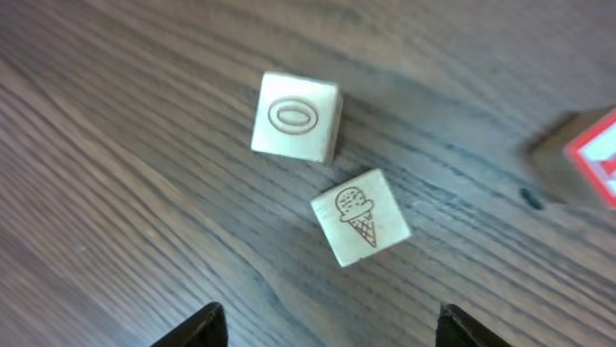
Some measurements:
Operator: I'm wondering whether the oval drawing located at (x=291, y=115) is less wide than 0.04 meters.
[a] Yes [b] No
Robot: a
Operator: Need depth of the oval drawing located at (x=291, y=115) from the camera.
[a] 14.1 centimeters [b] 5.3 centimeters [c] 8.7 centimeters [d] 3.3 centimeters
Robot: a
